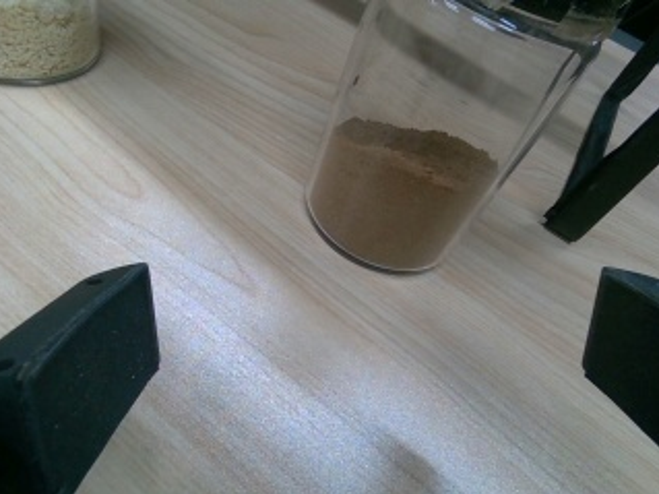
Q: pixel (631, 397) or pixel (25, 108) nearer to camera
Return JSON.
A: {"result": "pixel (631, 397)"}
Q: distance from camera to pixel (358, 67) (centimeters)? Return JSON.
A: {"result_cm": 12.1}
Q: What is the distance between the camera and pixel (137, 472) (centimeters)? Return JSON.
A: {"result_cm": 9.4}
Q: Camera-to-pixel (457, 470) range (centimeters)? Return JSON.
A: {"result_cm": 11.4}
Q: Which one is deeper in the image, pixel (424, 327) or pixel (277, 433)? Return JSON.
A: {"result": "pixel (424, 327)"}
